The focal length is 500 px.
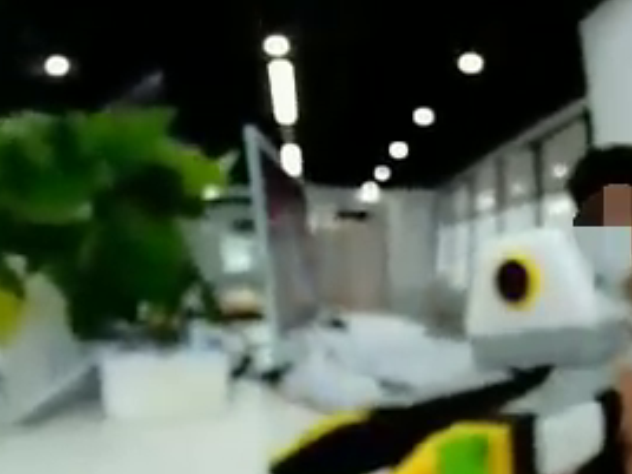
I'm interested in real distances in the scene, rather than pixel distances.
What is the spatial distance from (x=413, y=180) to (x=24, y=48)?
199.43 inches

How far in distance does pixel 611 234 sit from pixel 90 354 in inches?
14.17

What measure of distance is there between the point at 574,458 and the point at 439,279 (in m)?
6.490

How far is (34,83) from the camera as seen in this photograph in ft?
13.298

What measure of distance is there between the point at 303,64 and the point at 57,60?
2.129 m

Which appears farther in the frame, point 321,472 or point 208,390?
point 208,390

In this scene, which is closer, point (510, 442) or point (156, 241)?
point (510, 442)

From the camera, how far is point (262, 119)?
5456 millimetres

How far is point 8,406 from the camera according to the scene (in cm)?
31.9

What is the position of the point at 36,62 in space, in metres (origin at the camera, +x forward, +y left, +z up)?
(3.717, 2.337, 1.639)

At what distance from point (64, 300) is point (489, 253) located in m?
0.300

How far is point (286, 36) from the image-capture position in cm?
380.7

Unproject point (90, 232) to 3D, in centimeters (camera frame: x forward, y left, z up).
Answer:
(33.6, 15.9, 0.9)

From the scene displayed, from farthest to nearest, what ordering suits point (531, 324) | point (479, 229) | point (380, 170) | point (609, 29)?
point (380, 170)
point (479, 229)
point (609, 29)
point (531, 324)

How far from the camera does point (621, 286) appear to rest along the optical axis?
222 mm

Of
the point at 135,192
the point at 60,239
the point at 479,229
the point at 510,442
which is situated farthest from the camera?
the point at 479,229

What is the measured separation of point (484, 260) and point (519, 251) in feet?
0.072

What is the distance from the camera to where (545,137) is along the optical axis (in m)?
4.769

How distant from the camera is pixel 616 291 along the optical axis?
0.723 ft

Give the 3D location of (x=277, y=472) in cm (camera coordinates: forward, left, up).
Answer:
(17.3, 1.4, -8.7)

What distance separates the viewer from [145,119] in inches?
16.48

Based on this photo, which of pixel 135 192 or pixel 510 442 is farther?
pixel 135 192

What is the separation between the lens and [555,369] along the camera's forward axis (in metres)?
0.214
